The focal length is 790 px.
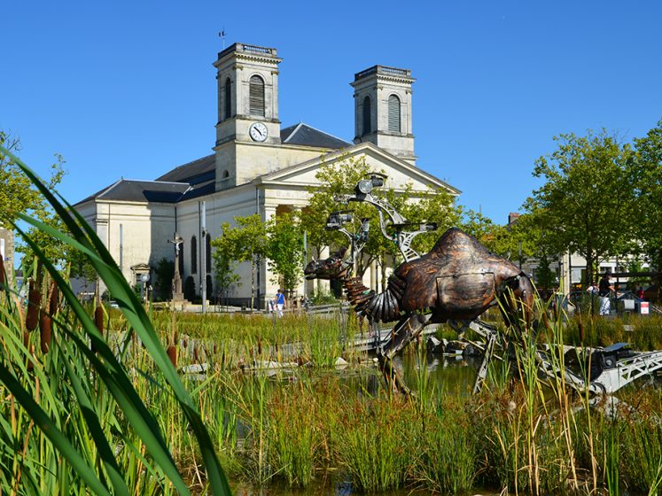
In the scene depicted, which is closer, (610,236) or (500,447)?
(500,447)

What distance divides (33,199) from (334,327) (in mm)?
18592

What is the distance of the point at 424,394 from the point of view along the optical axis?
598 centimetres

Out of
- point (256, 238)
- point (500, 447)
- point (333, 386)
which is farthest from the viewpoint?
point (256, 238)

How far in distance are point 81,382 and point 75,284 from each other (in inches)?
2743

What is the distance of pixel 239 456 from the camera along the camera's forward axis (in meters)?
6.14

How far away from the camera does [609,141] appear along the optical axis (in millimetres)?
35899

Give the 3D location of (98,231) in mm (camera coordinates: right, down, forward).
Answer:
(-16792, -1186, 57009)

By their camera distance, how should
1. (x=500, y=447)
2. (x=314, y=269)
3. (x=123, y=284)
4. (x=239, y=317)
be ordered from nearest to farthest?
(x=123, y=284) < (x=500, y=447) < (x=314, y=269) < (x=239, y=317)

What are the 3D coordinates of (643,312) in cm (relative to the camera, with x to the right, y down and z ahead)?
(781, 160, 1967)

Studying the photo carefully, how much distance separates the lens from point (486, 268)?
7.94m

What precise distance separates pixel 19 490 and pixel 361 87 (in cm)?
5795

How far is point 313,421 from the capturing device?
5.93m

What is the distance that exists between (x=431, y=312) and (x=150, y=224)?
54828 millimetres

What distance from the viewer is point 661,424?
17.0 ft

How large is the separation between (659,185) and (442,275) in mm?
28123

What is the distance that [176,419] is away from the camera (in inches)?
223

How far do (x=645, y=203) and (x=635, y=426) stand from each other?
100ft

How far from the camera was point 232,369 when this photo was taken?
10141 mm

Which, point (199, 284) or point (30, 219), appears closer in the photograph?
point (30, 219)

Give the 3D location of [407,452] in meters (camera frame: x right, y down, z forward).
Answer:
(0.54, 1.46, 5.62)

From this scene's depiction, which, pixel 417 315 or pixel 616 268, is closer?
pixel 417 315

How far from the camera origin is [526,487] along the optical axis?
542 cm
